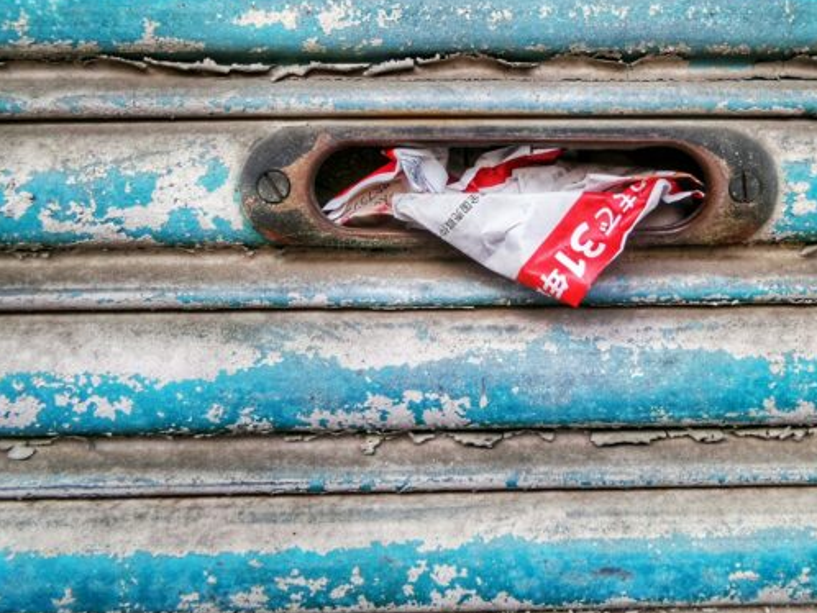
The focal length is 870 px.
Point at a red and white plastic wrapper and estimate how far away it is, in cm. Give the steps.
Location: (517, 208)
Endpoints: (333, 199), (701, 195)
Span in the image = √((701 − 333)² + (199 − 195)²) = 368 px
Physical span ≈ 15.0 cm
Distance from the camera = focal length × physical span / span in the image = 870 × 15.0 / 368 = 35.5 cm
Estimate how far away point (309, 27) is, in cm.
36.0
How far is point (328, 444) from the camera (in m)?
0.377
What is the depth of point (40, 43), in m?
0.362
